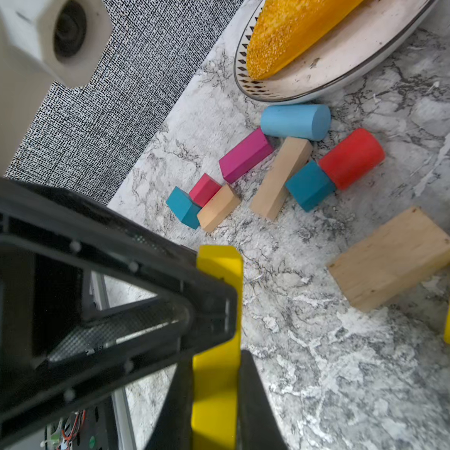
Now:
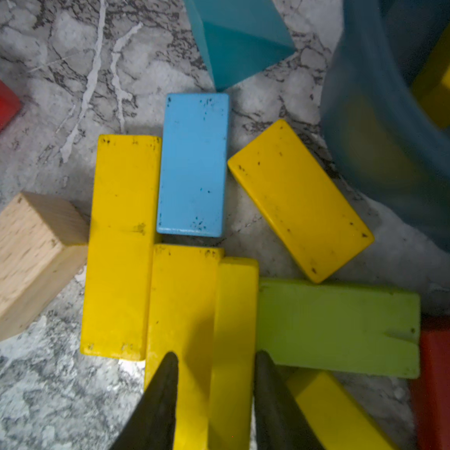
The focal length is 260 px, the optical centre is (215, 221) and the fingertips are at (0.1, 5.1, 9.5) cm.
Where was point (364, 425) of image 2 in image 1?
out of view
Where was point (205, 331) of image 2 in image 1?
out of view
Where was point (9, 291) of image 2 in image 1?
[399, 269]
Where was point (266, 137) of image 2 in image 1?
out of view
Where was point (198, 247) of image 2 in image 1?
out of view
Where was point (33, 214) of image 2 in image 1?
[427, 220]
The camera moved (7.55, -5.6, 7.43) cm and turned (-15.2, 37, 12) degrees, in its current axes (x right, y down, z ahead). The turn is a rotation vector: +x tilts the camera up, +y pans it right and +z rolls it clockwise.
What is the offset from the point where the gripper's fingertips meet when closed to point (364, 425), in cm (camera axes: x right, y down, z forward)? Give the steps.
In image 1: out of view, so can't triangulate
Depth: about 9.8 cm
Right of the camera: about 5.7 cm
Down from the camera: about 7.2 cm
Offset = (right, down, depth) - fingertips = (5.7, 7.2, 9.8) - (0.1, 5.1, 9.5) = (5.6, 2.1, 0.3) cm
If I closed now, would that point be between the fingertips? no
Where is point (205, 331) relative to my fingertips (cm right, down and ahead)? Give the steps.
In image 1: out of view, so can't triangulate
Depth: about 10.5 cm
Right of the camera: about -0.4 cm
Down from the camera: about 4.1 cm
Offset = (right, down, depth) - fingertips = (-0.4, 4.1, 10.5) - (0.1, 5.1, 9.5) = (-0.5, -1.0, 1.0) cm
If I closed now, would that point be between the fingertips? maybe
